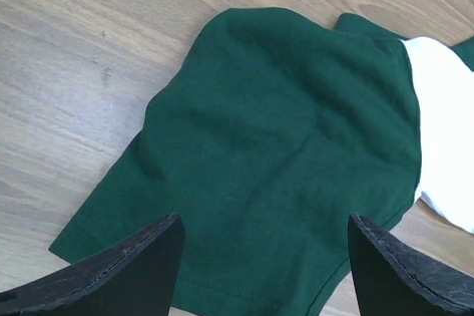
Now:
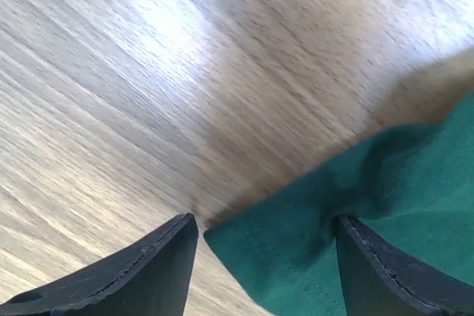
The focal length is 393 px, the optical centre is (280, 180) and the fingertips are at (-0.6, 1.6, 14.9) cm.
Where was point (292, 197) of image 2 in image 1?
[103, 198]
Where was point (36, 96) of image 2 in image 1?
out of view
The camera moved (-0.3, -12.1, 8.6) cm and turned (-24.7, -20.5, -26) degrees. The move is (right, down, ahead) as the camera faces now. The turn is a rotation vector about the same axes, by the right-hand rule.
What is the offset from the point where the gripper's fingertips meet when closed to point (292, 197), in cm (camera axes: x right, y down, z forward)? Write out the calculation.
Same point in image 1: (103, 198)
Lens distortion: small
Without the rotation = (103, 198) rotated by (24.7, 20.5, 26) degrees = (291, -21)
Parallax in y = -21 - 197 = -218 px
Pixels from centre = -21 - 180 = -201 px
Depth = (focal length * move down - pixels from centre * move ahead) / parallax = (393 * (-12.1) - (-201) * 8.6) / (-218) = (-4755.3 - (-1728.6)) / (-218) = -3026.7 / (-218) = 13.9 cm
Right of the camera = (x - centre x) * depth / focal length = (292 - 280) * 13.9 / 393 = 0.4 cm
Down from the camera = (y - centre y) * depth / focal length = (197 - 180) * 13.9 / 393 = 0.6 cm
From the fingertips = (right, down, depth) - fingertips = (0.4, 0.6, 13.9) - (-0.6, 1.6, 14.9) = (1.0, -1.0, -1.0) cm
Between the fingers? maybe
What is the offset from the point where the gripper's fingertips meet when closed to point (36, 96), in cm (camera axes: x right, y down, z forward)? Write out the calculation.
Same point in image 1: out of view, so can't triangulate
Depth by eye ~ 13.6 cm
Right of the camera = (x - centre x) * depth / focal length = (36 - 280) * 13.6 / 393 = -8.4 cm
Down from the camera = (y - centre y) * depth / focal length = (96 - 180) * 13.6 / 393 = -2.9 cm
From the fingertips = (right, down, depth) - fingertips = (-8.4, -2.9, 13.6) - (-0.6, 1.6, 14.9) = (-7.8, -4.5, -1.3) cm
Between the fingers? no
